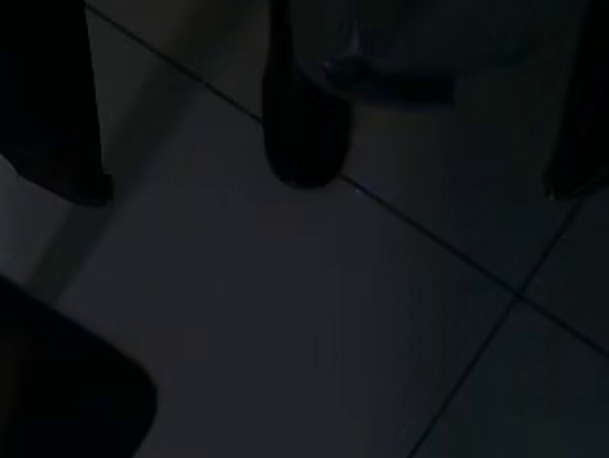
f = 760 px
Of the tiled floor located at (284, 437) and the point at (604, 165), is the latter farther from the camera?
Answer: no
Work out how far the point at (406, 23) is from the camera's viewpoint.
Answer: 0.246 m
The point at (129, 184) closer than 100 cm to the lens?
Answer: yes
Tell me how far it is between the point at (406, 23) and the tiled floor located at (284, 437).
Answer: 0.466 m
